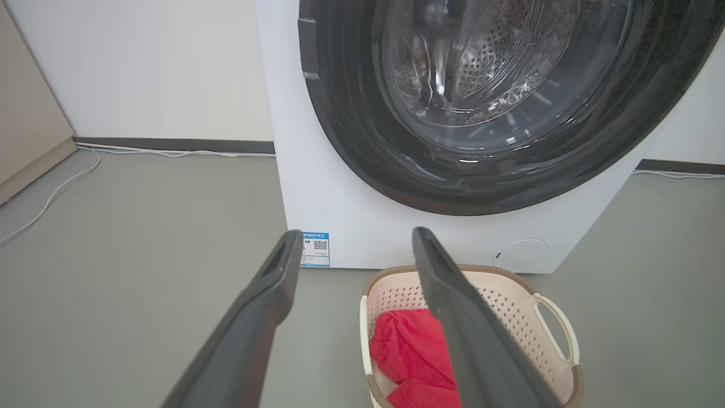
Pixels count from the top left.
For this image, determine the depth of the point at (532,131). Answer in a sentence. Along the camera's viewing axis, the point at (532,131) is 17.6 inches out.
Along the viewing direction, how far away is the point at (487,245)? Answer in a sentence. From the lens, the point at (487,245) is about 23.3 inches away.
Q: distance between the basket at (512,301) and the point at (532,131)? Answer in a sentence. The distance separating the basket at (512,301) and the point at (532,131) is roughly 12.0 inches.
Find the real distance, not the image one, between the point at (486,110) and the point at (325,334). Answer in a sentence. The point at (325,334) lies at a distance from the point at (486,110) of about 20.1 inches.
